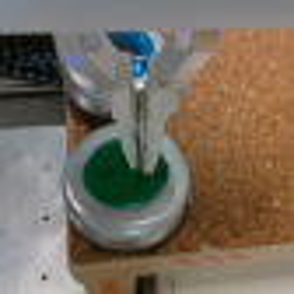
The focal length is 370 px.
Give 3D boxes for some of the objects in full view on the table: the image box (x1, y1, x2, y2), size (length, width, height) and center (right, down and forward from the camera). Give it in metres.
1. round silver tin: [63, 122, 189, 252]; [0.065, 0.060, 0.038]; [-0.011, 0.026, 0.203] m

